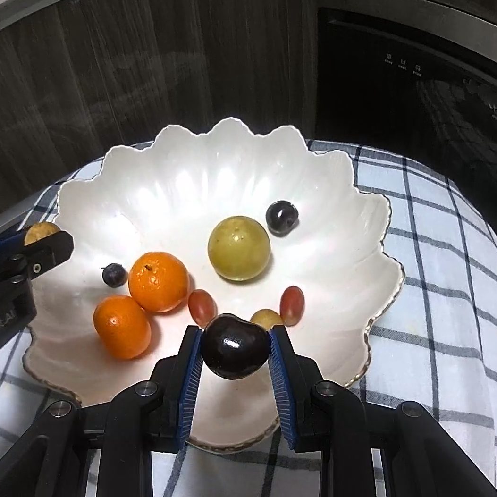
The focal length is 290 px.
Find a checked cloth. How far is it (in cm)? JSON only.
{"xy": [447, 346], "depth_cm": 17.4}
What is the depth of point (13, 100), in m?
0.310
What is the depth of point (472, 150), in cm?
28.4
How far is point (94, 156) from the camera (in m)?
0.463
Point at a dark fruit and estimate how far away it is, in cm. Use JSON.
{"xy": [234, 346], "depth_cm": 10.8}
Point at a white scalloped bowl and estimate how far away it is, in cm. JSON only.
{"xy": [164, 195], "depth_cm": 28.7}
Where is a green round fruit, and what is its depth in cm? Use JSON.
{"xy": [240, 242], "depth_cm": 20.4}
